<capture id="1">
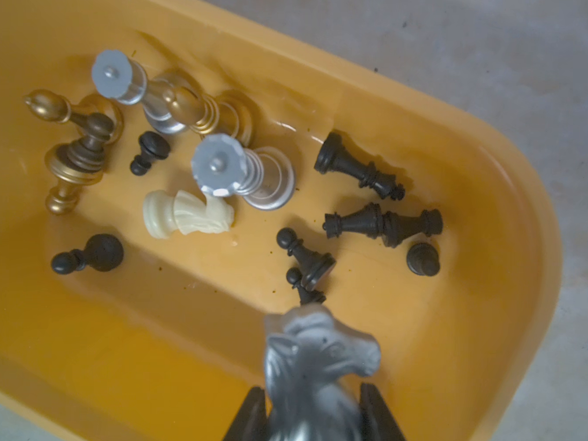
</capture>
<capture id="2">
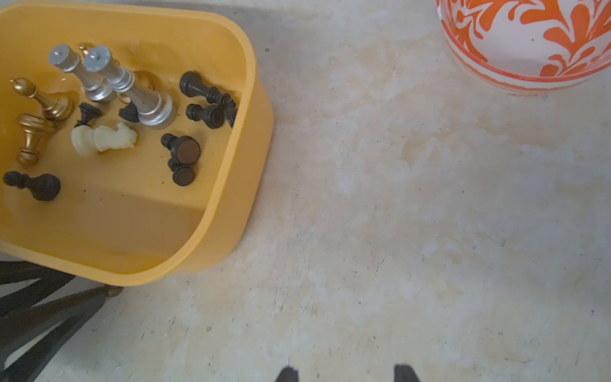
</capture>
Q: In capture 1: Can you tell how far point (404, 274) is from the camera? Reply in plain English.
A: The distance between the camera and point (404, 274) comes out to 16cm.
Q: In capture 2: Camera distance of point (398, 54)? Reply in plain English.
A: The scene depth at point (398, 54) is 25cm.
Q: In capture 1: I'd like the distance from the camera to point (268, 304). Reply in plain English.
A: Point (268, 304) has a depth from the camera of 17cm.
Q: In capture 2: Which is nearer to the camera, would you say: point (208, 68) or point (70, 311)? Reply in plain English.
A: Looking at point (208, 68) and point (70, 311), what sits nearer the lens is point (70, 311).
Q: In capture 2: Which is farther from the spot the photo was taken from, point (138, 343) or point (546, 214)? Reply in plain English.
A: Of point (138, 343) and point (546, 214), the one farther from the camera is point (138, 343).
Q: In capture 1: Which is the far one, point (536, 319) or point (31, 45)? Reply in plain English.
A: Of point (536, 319) and point (31, 45), the more remote from the camera is point (31, 45).
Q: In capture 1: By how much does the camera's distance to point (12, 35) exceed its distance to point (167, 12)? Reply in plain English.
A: Measured from the camera, point (12, 35) sits behind point (167, 12) by 2cm.
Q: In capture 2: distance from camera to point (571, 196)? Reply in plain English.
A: From the lens, point (571, 196) is about 19cm away.
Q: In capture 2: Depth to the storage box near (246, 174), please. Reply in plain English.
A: By my estimate, the storage box near (246, 174) is 22cm from the camera.
